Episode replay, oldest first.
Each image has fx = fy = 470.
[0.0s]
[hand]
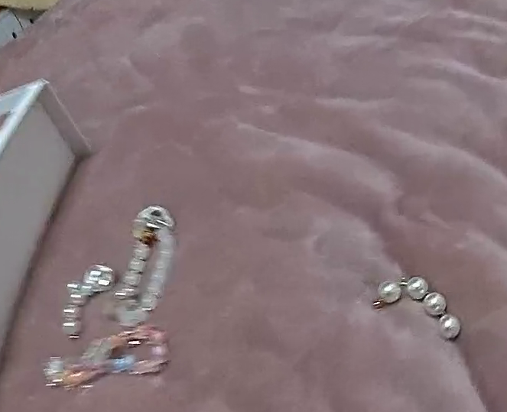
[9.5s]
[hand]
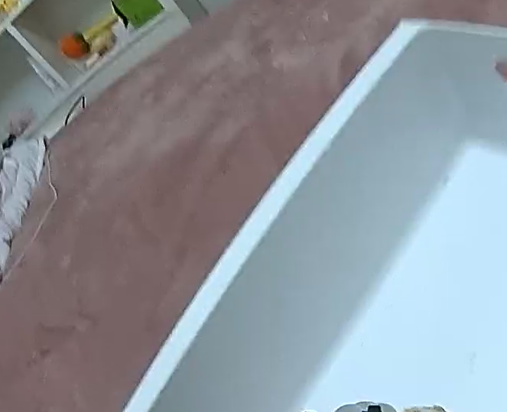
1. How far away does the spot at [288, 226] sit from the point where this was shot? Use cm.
22.2 cm
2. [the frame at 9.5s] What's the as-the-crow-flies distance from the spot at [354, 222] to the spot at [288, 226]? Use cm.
4.9 cm
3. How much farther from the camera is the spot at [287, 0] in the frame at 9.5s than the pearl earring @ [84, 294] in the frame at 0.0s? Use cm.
46.3 cm
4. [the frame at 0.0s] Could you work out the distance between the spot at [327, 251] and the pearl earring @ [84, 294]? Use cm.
18.7 cm
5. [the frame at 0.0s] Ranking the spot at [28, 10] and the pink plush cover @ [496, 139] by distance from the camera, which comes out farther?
the spot at [28, 10]
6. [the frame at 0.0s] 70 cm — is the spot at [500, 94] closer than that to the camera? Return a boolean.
true
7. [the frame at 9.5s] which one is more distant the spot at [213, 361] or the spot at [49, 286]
the spot at [49, 286]
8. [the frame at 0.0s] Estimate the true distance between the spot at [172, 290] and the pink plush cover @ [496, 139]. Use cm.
23.3 cm
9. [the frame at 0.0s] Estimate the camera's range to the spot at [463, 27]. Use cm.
37.4 cm
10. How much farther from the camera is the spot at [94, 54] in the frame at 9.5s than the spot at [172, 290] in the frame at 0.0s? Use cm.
95.8 cm
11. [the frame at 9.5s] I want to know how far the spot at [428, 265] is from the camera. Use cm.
26.4 cm
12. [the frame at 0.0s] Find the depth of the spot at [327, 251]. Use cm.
26.8 cm
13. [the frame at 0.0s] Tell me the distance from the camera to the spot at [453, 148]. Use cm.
28.6 cm
